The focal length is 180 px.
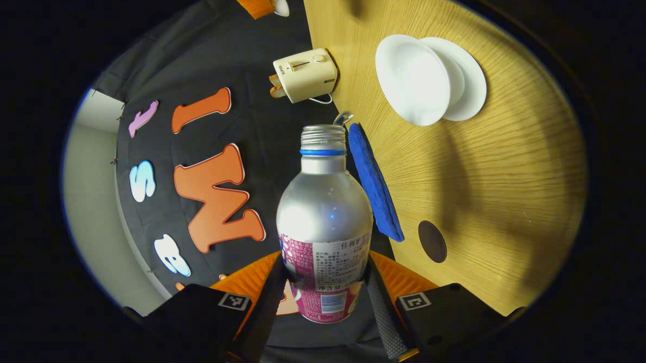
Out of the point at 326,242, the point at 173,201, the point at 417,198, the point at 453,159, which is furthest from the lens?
the point at 173,201

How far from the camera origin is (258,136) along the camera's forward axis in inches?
21.65

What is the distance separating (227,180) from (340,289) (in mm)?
539

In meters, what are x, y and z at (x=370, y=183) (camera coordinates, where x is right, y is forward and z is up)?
(0.121, 0.430, -0.005)

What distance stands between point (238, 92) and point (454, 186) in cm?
69.0

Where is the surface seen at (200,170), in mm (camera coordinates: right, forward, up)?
(-435, 511, 44)

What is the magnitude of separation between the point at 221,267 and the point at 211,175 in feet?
1.232

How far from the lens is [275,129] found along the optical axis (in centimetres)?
55.9

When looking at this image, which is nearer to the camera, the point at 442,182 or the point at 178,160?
the point at 442,182

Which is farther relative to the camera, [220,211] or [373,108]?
[220,211]

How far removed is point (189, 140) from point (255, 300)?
0.717 metres

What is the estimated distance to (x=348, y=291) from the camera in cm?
10.0

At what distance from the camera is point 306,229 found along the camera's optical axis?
8.6cm

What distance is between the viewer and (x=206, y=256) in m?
0.477

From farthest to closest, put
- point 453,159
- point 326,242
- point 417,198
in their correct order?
1. point 417,198
2. point 453,159
3. point 326,242

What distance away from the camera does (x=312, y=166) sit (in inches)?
3.73

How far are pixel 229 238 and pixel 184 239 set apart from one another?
0.226 metres

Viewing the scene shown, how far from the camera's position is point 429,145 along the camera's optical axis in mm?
197

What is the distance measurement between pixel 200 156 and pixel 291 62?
47.5cm

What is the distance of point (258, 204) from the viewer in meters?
0.518

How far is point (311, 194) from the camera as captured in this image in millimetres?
91

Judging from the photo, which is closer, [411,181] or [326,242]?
[326,242]

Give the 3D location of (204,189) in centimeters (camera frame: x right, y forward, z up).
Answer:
(-41.1, 50.5, -3.0)
